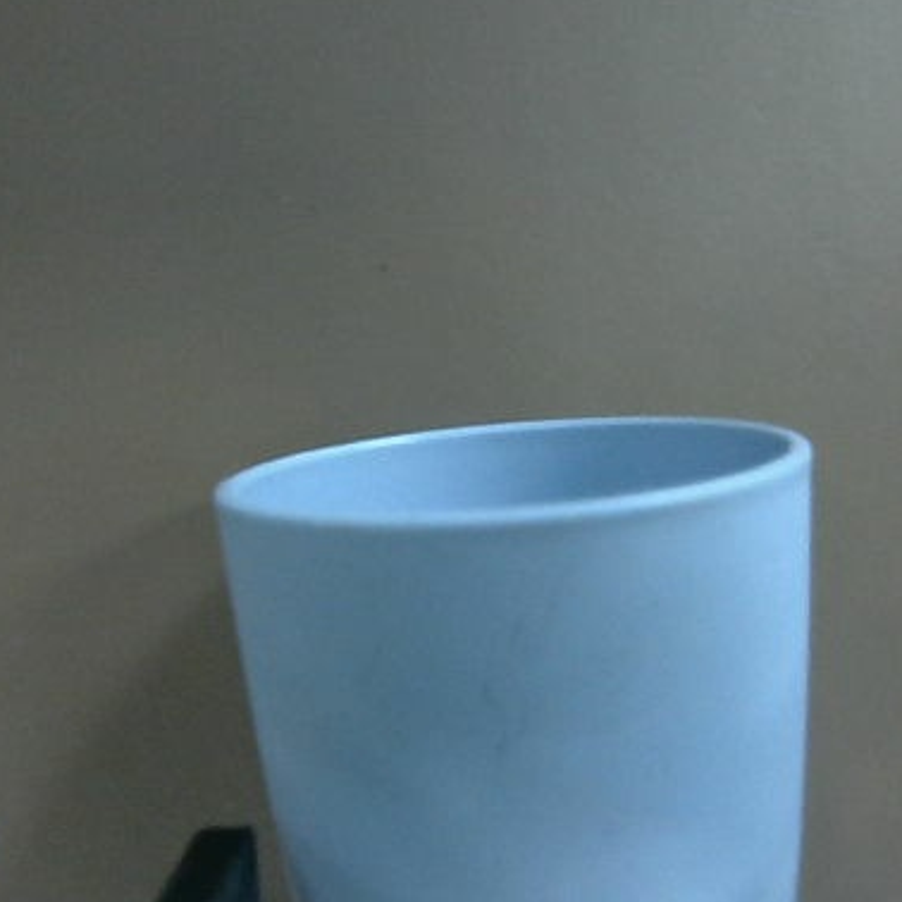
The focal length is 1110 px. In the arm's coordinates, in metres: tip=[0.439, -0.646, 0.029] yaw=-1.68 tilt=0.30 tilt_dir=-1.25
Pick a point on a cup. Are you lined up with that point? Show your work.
Cup: pixel (523, 635)
Spot straight below the gripper: (593, 846)
Gap right in the picture: about -0.018 m
Gap up in the picture: about 0.036 m
Picture right, in the arm's axes = (cos(yaw), sin(yaw)) = (cos(-1.68), sin(-1.68)) = (-0.109, -0.994)
Picture up, in the arm's axes = (-sin(yaw), cos(yaw)) = (0.994, -0.109)
Move = gap right * picture right + gap up * picture up = -0.018 * (-0.109, -0.994) + 0.036 * (0.994, -0.109) = (0.038, 0.014) m
Target = tip + move = (0.439, -0.646) + (0.038, 0.014) = (0.477, -0.632) m
Distance to move = sqrt(0.038^2 + 0.014^2) = 0.040 m
Lined up (within 0.02 m)? 0.040 >= 0.02, so no
